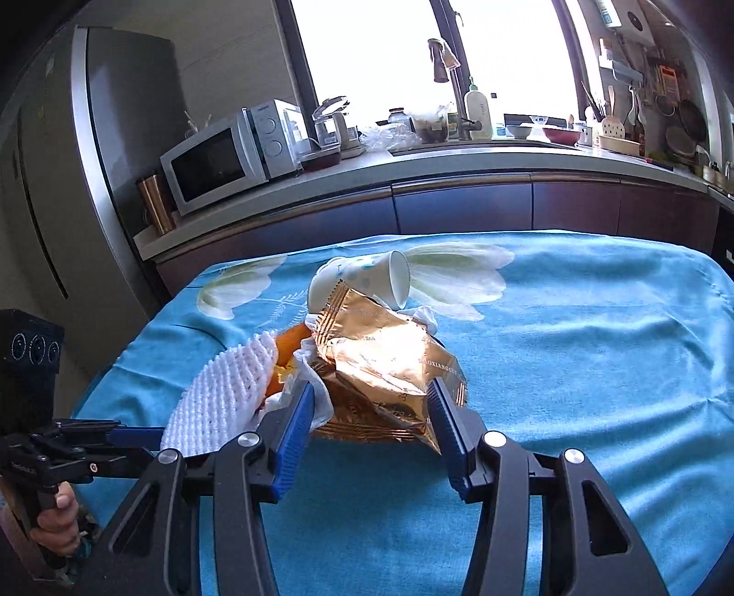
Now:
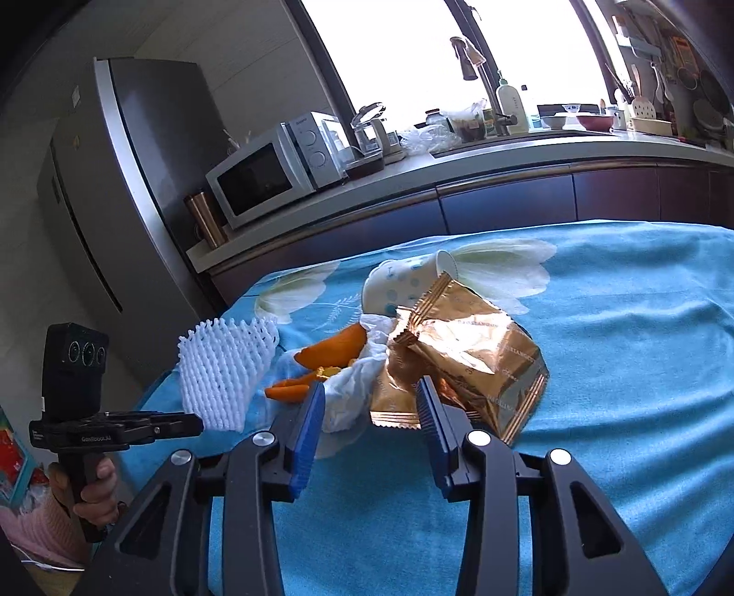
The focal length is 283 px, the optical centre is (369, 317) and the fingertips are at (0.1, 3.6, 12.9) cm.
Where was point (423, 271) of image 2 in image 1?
[375, 271]
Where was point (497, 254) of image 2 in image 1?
[453, 257]
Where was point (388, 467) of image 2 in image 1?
[337, 481]
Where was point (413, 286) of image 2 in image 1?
[363, 287]
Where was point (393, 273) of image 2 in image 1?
[342, 272]
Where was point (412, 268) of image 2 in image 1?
[363, 268]
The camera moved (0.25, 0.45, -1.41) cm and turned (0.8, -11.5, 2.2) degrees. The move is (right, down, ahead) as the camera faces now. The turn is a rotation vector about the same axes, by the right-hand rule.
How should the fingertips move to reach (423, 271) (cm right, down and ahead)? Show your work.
Same point in image 1: (375, 271)
Lens distortion: small
Corrected for the turn = (375, 271) rotated by (-0.8, 11.5, -2.2) degrees = (431, 273)
Disparity in x = 431 - 423 = 8 px, too small to triangulate
Depth by eye ≈ 23.7 cm
Right of the camera ≈ 4.7 cm
Down from the camera ≈ -4.0 cm
Offset = (right, down, depth) - fingertips = (4.7, -4.0, 23.7) - (0.1, 3.6, 12.9) = (4.6, -7.6, 10.8) cm
If I closed now, would that point be between the fingertips? no
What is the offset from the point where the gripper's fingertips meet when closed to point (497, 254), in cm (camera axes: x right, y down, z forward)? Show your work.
Same point in image 1: (453, 257)
Lens distortion: too large to triangulate
Depth by eye ≈ 28.3 cm
Right of the camera ≈ 14.2 cm
Down from the camera ≈ -7.0 cm
Offset = (right, down, depth) - fingertips = (14.2, -7.0, 28.3) - (0.1, 3.6, 12.9) = (14.1, -10.6, 15.4) cm
If I closed now, would that point be between the fingertips? no
